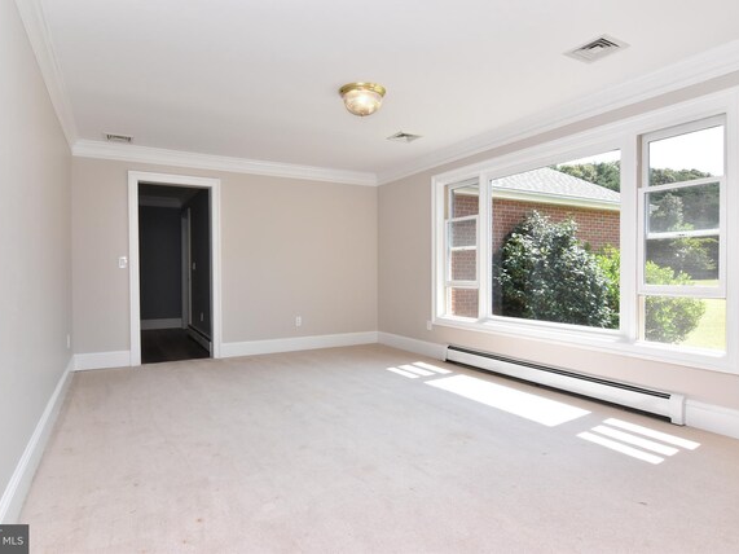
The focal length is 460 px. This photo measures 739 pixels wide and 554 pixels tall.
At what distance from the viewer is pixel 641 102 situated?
3510mm

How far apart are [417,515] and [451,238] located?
3908 mm

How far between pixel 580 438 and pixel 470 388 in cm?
126

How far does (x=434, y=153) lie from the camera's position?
17.9 ft

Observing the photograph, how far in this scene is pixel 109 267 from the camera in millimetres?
4992

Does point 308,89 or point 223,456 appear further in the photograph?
point 308,89

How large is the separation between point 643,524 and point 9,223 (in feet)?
10.1

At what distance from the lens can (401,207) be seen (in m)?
6.21

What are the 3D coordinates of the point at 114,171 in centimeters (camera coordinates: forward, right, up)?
(501, -285, 118)

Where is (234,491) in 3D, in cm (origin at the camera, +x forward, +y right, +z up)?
(224, -67, -106)

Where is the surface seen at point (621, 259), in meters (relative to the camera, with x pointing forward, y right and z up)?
(3.70, 1.99, 0.14)

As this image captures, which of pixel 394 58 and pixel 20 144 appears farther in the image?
pixel 394 58

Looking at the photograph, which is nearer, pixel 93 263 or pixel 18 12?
pixel 18 12

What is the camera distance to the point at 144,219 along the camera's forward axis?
27.7 ft

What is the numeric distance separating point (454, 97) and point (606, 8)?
1.35 metres

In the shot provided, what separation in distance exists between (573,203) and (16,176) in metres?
4.13

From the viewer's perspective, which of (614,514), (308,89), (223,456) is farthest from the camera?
(308,89)

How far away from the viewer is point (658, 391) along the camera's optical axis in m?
3.39

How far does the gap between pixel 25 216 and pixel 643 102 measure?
415 centimetres

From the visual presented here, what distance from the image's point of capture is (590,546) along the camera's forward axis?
72.2 inches

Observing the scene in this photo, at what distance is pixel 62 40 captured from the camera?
2.72 m

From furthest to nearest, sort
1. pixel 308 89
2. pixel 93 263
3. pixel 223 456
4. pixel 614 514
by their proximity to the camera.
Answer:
1. pixel 93 263
2. pixel 308 89
3. pixel 223 456
4. pixel 614 514

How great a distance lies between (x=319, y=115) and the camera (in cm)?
411
